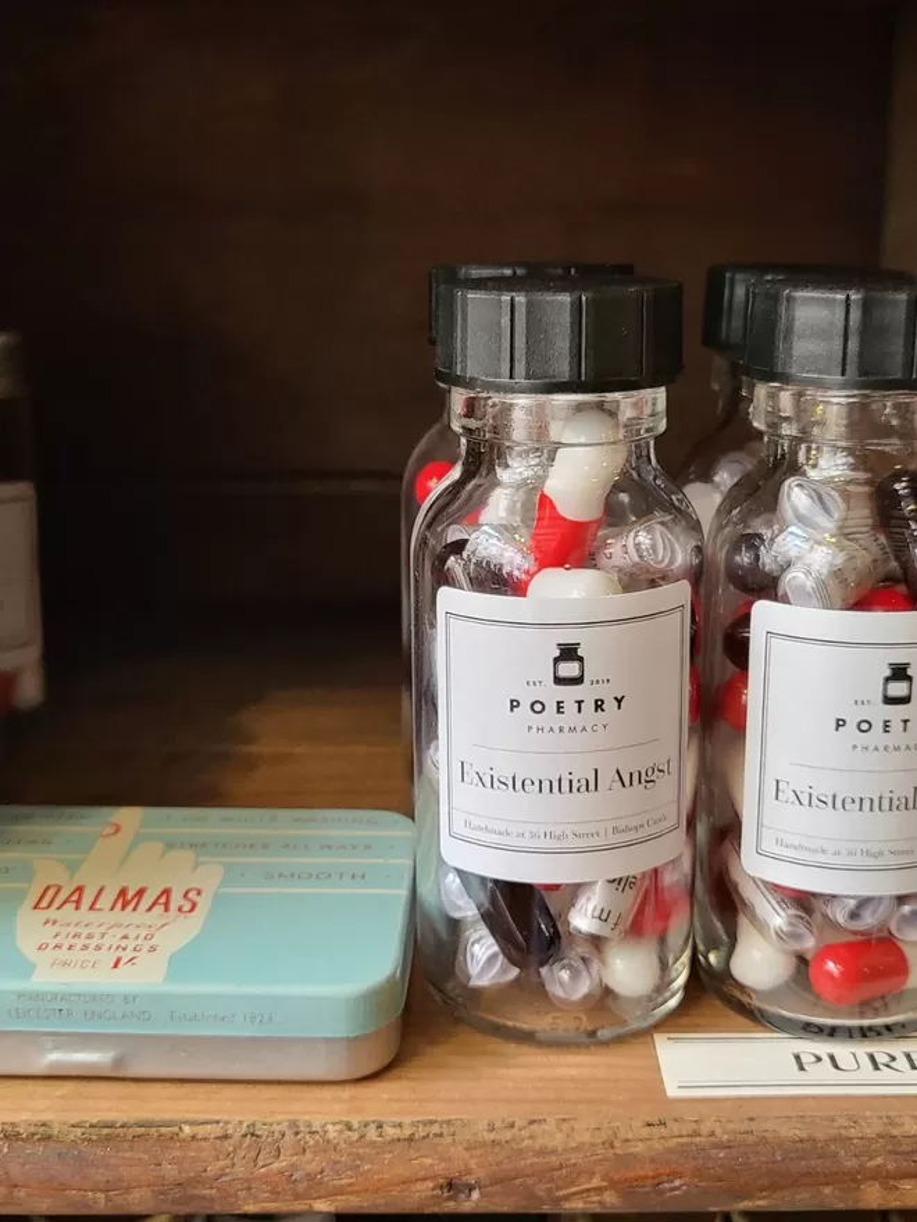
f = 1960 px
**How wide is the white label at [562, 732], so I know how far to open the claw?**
roughly 39 millimeters

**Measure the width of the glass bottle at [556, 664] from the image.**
roughly 37 millimeters

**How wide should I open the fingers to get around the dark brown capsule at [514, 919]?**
roughly 9 millimeters

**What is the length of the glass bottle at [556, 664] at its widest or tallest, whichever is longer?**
roughly 105 millimeters

